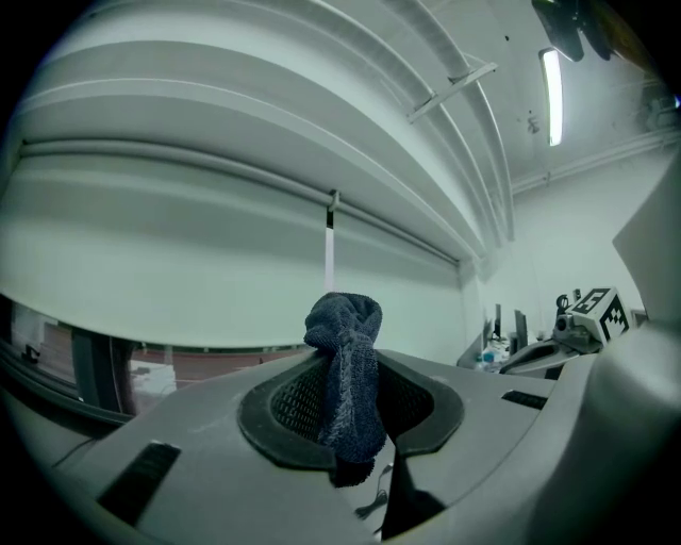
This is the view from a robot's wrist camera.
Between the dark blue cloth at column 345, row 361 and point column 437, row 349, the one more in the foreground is the dark blue cloth at column 345, row 361.
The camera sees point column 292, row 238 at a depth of 0.56 m.
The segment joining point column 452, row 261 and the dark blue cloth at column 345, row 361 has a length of 1.96 m.
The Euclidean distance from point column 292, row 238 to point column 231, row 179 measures 0.31 m.
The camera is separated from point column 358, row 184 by 0.64 m.
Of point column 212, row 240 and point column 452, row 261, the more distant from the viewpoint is point column 452, row 261.
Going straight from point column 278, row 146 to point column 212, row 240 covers 0.37 m.
